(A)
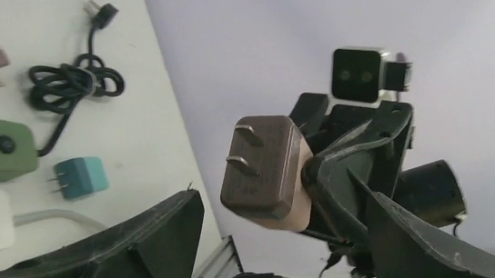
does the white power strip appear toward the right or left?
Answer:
left
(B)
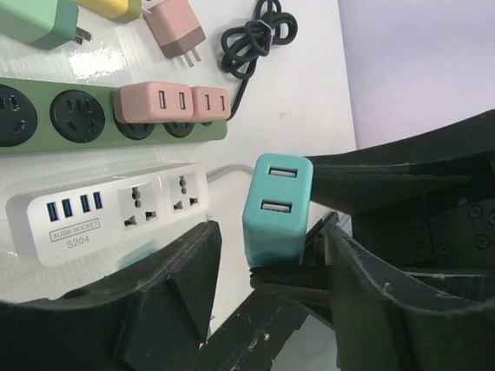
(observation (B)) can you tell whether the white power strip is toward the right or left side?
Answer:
left
